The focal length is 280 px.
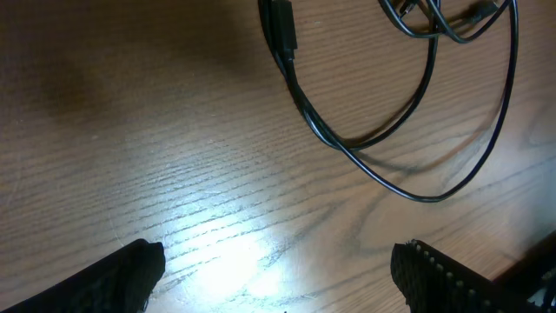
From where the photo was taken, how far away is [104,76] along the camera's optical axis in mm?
140

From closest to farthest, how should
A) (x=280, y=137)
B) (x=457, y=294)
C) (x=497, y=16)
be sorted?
(x=457, y=294) < (x=280, y=137) < (x=497, y=16)

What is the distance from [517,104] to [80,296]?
373 millimetres

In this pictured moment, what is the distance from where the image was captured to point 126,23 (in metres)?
0.14

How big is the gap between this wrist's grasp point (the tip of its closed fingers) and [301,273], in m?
0.13

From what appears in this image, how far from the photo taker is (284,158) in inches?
7.49

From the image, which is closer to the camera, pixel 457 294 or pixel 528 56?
pixel 457 294

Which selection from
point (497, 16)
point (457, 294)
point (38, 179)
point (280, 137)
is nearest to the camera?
point (457, 294)

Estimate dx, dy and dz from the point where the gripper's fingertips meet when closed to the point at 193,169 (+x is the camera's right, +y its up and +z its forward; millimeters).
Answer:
(-50, 26, 72)

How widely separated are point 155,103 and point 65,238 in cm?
8.5

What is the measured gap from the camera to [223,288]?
0.629 feet

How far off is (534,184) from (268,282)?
33.9cm

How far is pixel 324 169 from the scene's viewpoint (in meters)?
0.20

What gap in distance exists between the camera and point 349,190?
0.22 m

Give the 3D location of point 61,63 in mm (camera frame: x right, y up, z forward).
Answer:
(-103, 44, 132)

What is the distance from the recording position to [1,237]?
136 millimetres

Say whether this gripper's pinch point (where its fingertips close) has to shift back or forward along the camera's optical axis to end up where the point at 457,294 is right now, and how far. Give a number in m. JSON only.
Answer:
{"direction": "back", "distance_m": 0.028}

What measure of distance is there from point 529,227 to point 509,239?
0.04 m

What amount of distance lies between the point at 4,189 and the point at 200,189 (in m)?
0.09

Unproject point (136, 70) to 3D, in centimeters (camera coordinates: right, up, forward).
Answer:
(-7.4, 4.5, 14.5)

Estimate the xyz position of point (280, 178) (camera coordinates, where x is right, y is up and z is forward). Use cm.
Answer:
(0.0, -1.5, 19.2)

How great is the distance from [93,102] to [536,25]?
1.245 ft

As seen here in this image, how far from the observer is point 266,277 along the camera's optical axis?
8.03 inches

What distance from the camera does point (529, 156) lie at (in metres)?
0.31

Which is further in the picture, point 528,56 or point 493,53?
point 528,56

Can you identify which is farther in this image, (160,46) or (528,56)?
(528,56)

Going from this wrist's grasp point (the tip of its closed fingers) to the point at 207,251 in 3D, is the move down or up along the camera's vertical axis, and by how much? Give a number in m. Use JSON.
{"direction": "down", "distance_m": 0.027}
